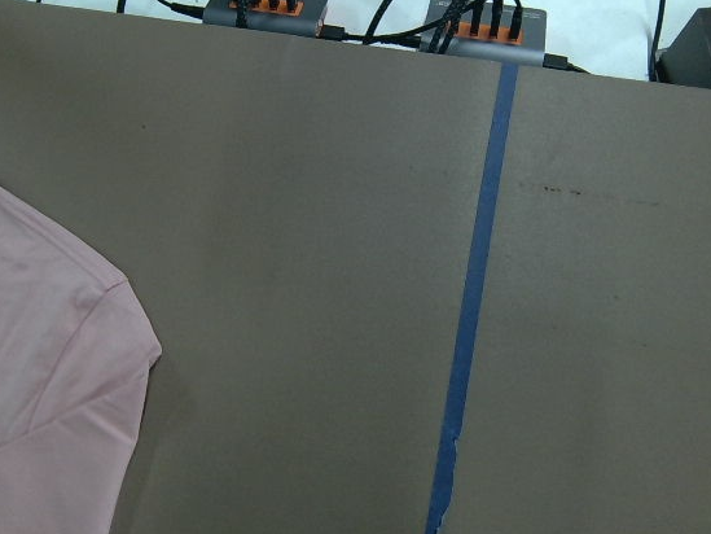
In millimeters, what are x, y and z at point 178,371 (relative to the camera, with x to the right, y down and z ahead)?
(-98, 57, 330)

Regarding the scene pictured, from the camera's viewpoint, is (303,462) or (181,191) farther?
(181,191)

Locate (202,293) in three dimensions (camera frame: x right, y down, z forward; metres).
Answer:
(-0.087, 0.015, 0.341)

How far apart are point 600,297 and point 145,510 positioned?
0.27 meters

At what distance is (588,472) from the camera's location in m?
0.31

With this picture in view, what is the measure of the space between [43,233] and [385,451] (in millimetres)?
235

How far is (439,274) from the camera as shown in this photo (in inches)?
13.23

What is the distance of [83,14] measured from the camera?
15.45 inches

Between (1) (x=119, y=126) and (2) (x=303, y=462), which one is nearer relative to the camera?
(2) (x=303, y=462)

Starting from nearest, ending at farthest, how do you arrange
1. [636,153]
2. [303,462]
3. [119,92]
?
[303,462]
[636,153]
[119,92]

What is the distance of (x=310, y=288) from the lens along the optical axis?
33.8 centimetres

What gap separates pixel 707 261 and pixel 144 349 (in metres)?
0.31

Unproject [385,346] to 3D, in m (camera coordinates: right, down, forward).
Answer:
(0.016, 0.043, 0.328)

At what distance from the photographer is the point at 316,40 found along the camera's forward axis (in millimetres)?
379

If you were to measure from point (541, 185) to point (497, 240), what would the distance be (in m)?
0.04

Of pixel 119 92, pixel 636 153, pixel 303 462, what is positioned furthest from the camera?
pixel 119 92

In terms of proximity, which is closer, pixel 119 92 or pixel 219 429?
pixel 219 429

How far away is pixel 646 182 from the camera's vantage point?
0.34 metres

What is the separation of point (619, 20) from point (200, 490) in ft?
1.52

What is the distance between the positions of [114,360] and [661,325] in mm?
298

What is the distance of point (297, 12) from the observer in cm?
46.7

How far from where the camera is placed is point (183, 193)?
1.170 ft

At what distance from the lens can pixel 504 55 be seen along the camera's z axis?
44.6cm
